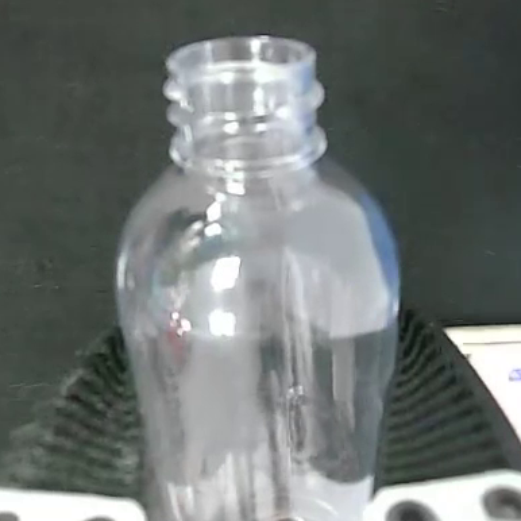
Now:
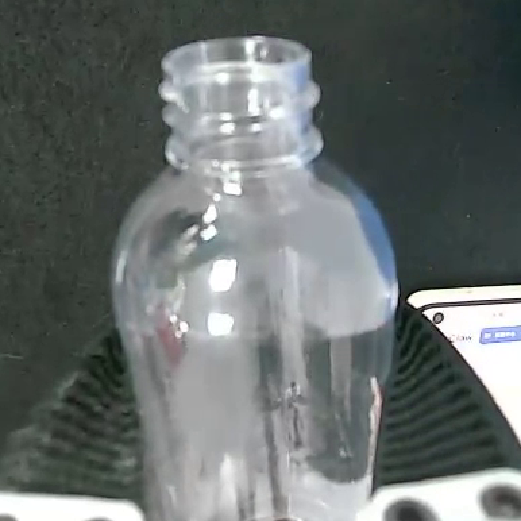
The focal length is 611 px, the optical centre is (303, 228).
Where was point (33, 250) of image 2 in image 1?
[71, 283]
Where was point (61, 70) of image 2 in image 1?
[105, 112]
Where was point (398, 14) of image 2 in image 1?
[433, 58]
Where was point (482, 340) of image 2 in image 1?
[510, 378]
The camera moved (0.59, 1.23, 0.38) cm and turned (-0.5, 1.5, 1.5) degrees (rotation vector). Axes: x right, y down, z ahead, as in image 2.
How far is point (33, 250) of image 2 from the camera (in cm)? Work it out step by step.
In image 1: (71, 283)
Lens distortion: small
With the camera's turn undone = (71, 283) rotated by (0.5, -1.5, -1.5) degrees = (54, 284)
Parallax in y = 284 - 250 = 34 px
Pixels from centre = 284 - 228 = 56 px
Depth = (focal length * move down - pixels from centre * move ahead) / parallax = (611 * 1.23 - 56 * 0.38) / 34 = (751.53 - 21.28) / 34 = 730.25 / 34 = 21.5 cm
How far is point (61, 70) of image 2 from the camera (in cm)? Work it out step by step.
In image 1: (105, 112)
Lens distortion: small
With the camera's turn undone = (105, 112) rotated by (0.5, -1.5, -1.5) degrees = (84, 111)
Parallax in y = 111 - 70 = 41 px
Pixels from centre = 111 - 228 = -117 px
Depth = (focal length * move down - pixels from centre * move ahead) / parallax = (611 * 1.23 - (-117) * 0.38) / 41 = (751.53 - (-44.46)) / 41 = 795.99 / 41 = 19.4 cm
